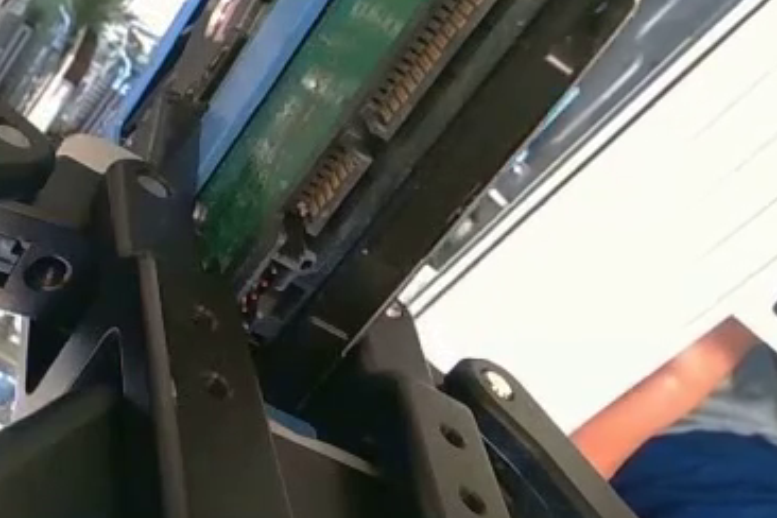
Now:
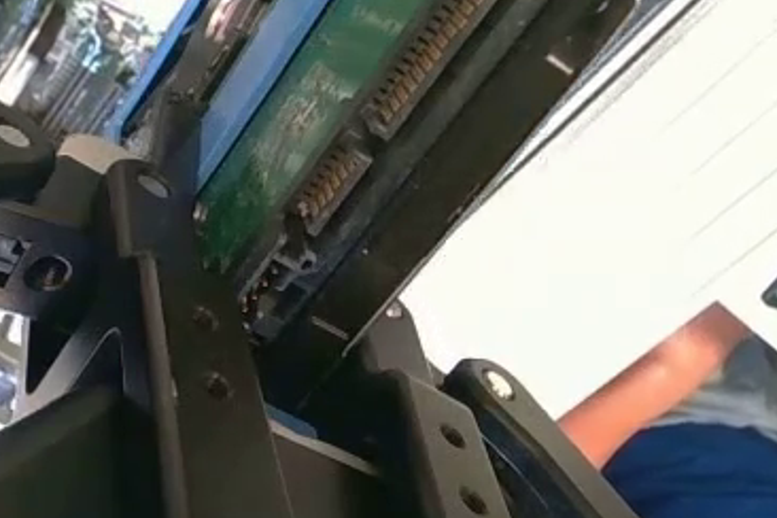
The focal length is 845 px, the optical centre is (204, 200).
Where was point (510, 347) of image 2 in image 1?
[527, 360]
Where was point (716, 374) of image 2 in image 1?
[725, 383]
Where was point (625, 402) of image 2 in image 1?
[637, 413]
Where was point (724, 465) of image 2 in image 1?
[733, 473]
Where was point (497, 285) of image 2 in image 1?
[515, 300]
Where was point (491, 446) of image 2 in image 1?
on the gripper
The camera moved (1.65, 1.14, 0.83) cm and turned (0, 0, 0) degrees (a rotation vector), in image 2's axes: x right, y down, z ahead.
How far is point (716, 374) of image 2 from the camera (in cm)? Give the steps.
In image 1: (725, 383)
Lens distortion: small
Corrected for the turn = (725, 383) rotated by (0, 0, 0) degrees = (725, 383)
Shift in x = 725 - 716 = 9 px, too small to triangulate
Depth by eye ~ 101.0 cm
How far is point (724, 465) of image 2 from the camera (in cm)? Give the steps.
In image 1: (733, 473)
Lens distortion: too large to triangulate
Depth by eye ~ 98.0 cm
